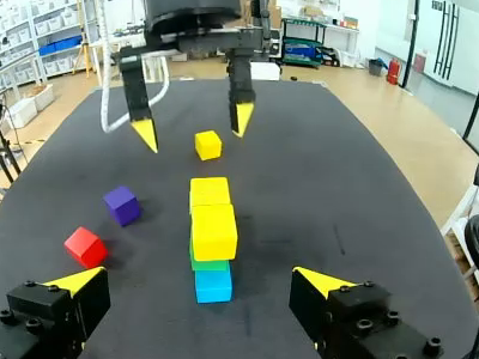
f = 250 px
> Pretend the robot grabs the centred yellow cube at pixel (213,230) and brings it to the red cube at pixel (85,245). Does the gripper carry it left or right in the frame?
left
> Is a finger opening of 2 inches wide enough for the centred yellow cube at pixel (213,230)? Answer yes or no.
yes
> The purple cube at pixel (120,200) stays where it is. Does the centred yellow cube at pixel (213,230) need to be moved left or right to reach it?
left
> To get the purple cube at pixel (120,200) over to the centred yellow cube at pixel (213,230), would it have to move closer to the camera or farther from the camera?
closer
